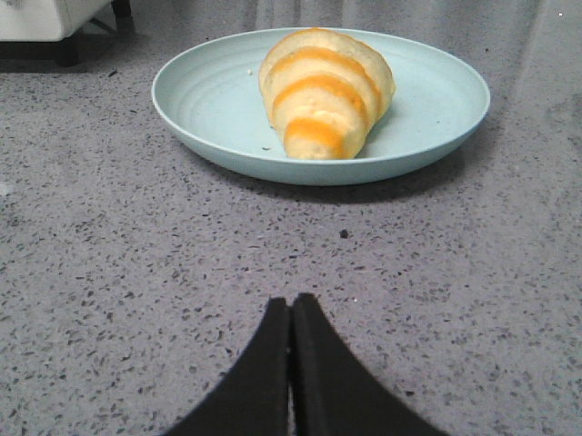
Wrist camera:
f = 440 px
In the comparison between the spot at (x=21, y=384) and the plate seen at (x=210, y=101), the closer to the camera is the spot at (x=21, y=384).
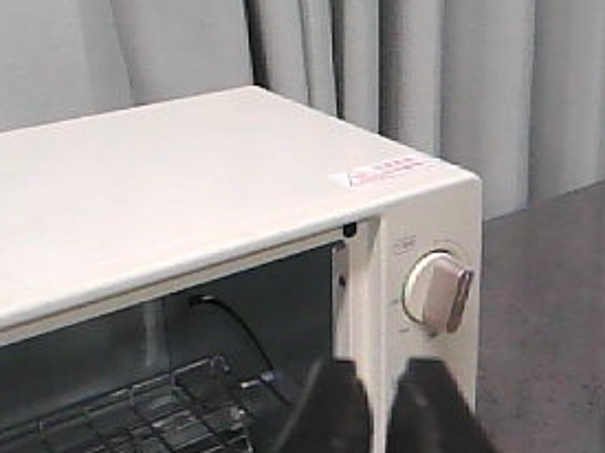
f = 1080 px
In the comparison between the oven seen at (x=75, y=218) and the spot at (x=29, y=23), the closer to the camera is the oven seen at (x=75, y=218).
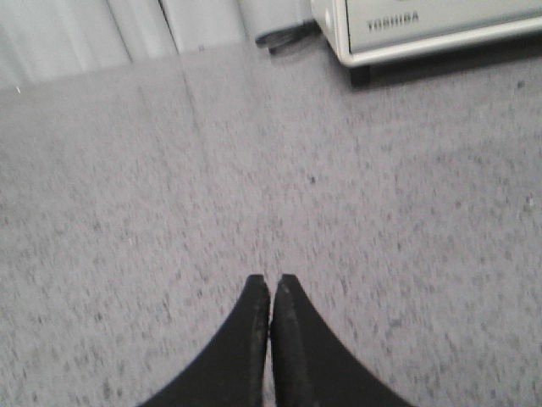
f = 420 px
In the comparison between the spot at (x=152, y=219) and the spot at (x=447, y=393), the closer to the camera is the spot at (x=447, y=393).
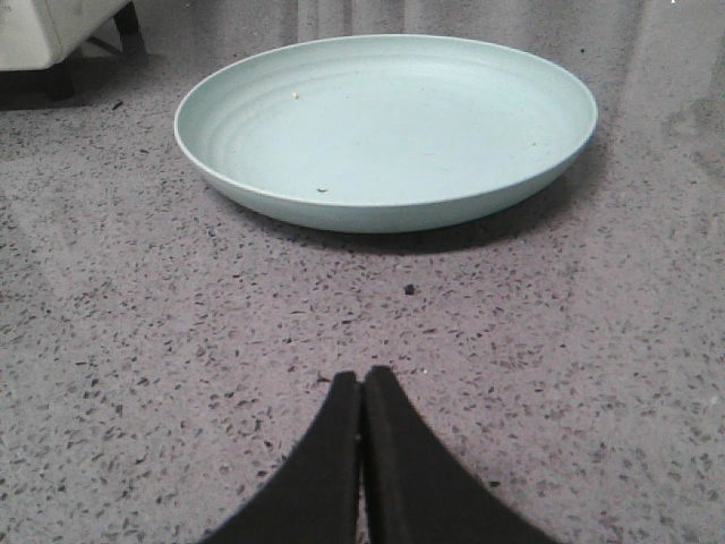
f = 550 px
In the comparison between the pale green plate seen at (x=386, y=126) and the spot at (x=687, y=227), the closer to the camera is the spot at (x=687, y=227).
